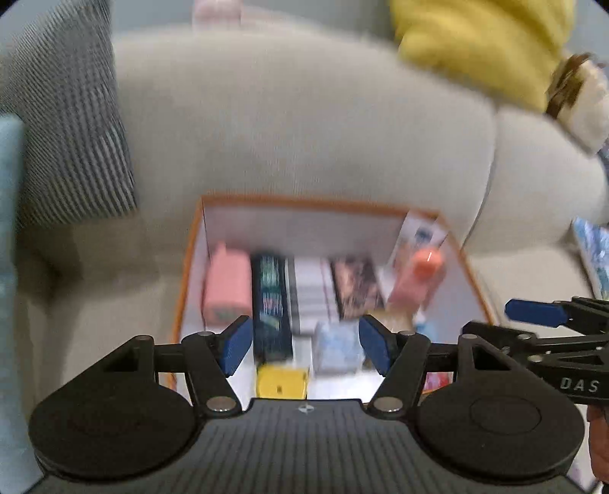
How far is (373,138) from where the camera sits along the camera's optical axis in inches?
13.14

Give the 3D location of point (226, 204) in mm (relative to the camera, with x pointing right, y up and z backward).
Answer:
(-88, 55, -313)

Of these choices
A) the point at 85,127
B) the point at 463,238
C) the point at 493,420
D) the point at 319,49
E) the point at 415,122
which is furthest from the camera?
the point at 463,238

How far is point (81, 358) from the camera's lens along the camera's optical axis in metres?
0.270

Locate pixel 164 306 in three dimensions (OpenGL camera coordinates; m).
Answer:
(-0.180, -0.069, -0.333)

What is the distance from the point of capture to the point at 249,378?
0.291 metres

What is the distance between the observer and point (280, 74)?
27.6 centimetres

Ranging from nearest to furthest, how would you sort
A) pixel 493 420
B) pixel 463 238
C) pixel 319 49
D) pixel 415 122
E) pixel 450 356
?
pixel 493 420
pixel 450 356
pixel 319 49
pixel 415 122
pixel 463 238

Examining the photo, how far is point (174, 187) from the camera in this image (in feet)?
1.021

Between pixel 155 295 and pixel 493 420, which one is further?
pixel 155 295

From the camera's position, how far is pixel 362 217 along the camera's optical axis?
0.347 metres

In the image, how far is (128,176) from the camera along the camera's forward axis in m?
0.249

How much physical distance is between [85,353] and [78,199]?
20.1cm

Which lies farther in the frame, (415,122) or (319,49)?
(415,122)

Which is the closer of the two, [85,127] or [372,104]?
[85,127]

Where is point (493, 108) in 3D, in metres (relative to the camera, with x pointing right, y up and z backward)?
(0.321, 0.246, -0.360)

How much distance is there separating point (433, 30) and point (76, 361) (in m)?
0.664

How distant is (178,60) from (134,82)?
2.19 inches

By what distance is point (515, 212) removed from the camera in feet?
1.540

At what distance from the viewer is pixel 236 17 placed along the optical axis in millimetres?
296

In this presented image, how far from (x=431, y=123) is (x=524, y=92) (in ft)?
0.852

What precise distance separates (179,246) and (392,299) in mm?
293

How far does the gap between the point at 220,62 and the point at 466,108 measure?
350 millimetres
